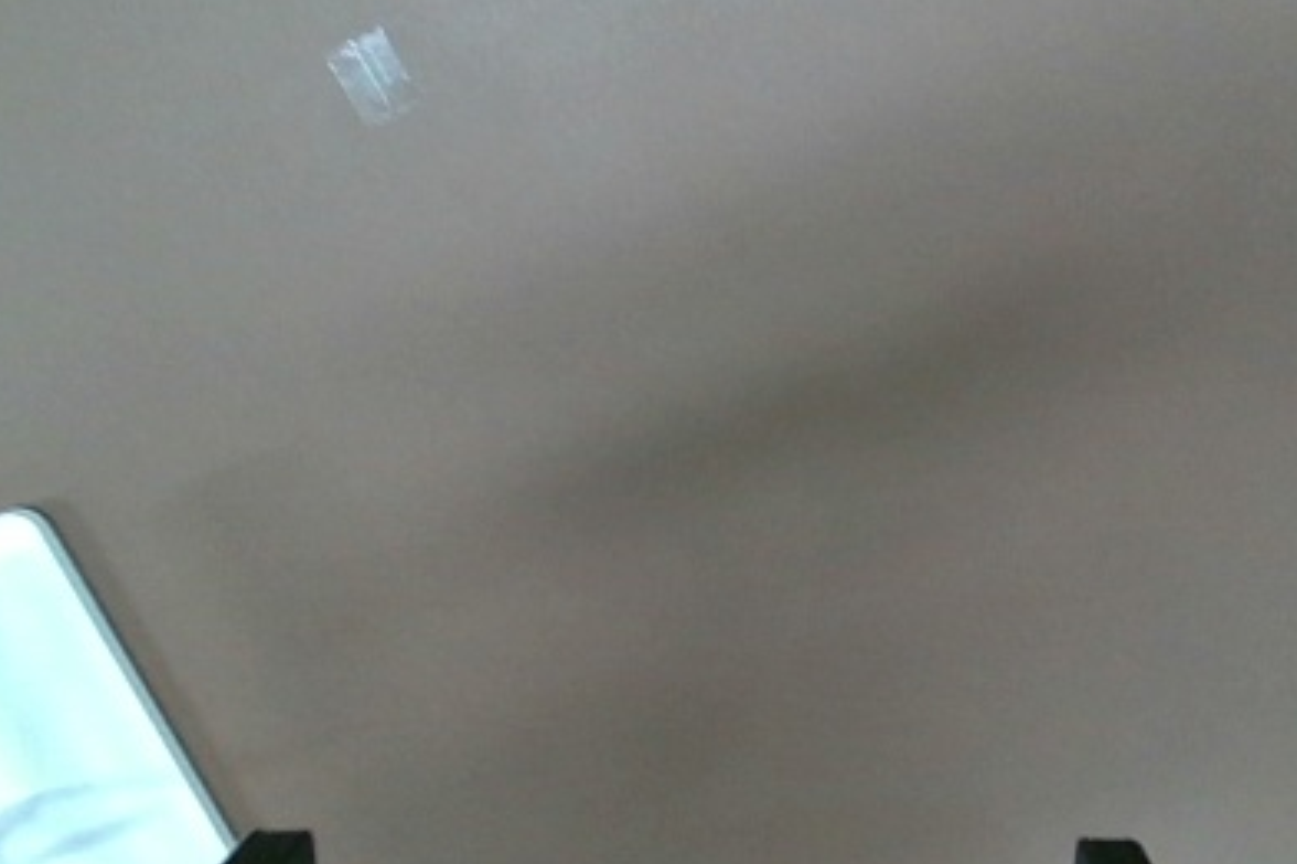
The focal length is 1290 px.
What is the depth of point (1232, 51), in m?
0.484
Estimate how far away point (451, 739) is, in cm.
54.6
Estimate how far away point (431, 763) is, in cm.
54.8
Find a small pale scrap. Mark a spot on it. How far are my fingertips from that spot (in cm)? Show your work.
Where the fingertips would meet: at (700, 863), depth ~ 16.4 cm
Small pale scrap: at (368, 74), depth ~ 47.0 cm
Forward = object depth - fingertip depth = 47.0 - 16.4 = 30.6 cm
Right of the fingertips ~ -14.1 cm
Down from the fingertips ~ -17.4 cm
Distance = sqrt(forward**2 + right**2 + down**2) = sqrt(30.6**2 + (-14.1)**2 + (-17.4)**2) = 37.9 cm
